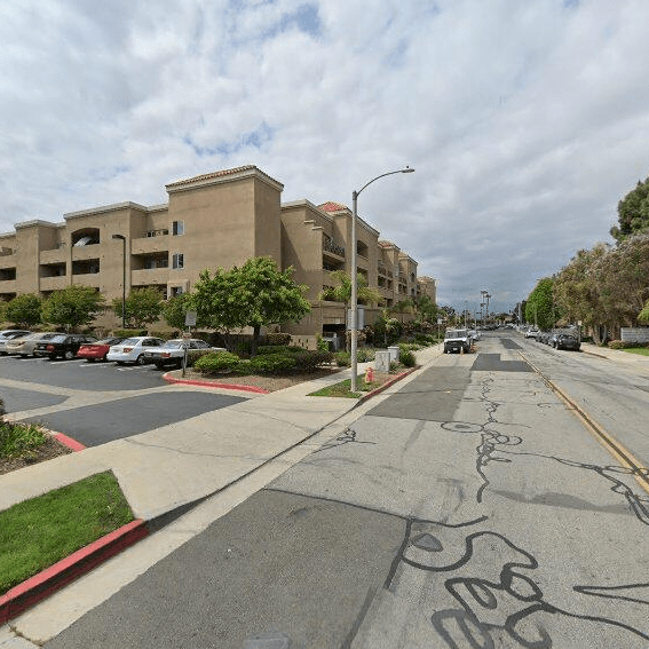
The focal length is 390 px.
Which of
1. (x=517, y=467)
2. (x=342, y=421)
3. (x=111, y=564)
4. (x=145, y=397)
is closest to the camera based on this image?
(x=111, y=564)

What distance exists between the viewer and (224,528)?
14.9 feet

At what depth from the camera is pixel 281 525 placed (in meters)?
4.56

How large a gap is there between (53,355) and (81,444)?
19038mm

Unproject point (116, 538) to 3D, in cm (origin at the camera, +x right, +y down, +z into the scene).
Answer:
(-221, 227, 415)

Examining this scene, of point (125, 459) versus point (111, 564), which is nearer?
point (111, 564)

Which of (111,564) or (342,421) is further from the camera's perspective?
(342,421)

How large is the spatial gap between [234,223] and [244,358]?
14315 mm

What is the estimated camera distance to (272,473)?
623 cm

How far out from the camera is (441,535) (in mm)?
4316

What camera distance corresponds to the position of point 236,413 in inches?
395

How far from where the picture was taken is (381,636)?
2.93m

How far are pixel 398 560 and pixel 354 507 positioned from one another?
3.91 feet

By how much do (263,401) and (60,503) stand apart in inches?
273

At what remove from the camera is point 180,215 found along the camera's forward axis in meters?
31.9

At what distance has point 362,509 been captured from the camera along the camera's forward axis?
492 cm

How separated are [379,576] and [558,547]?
6.46ft

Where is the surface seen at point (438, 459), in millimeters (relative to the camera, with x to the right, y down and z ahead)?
(1973, 2328, 6735)

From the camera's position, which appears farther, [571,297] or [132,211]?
[571,297]

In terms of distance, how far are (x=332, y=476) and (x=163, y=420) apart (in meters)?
5.13

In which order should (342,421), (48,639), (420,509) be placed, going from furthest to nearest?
1. (342,421)
2. (420,509)
3. (48,639)

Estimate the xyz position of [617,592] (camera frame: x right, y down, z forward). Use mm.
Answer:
(2518, 2301, 3371)

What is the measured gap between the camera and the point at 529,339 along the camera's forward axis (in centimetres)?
6540
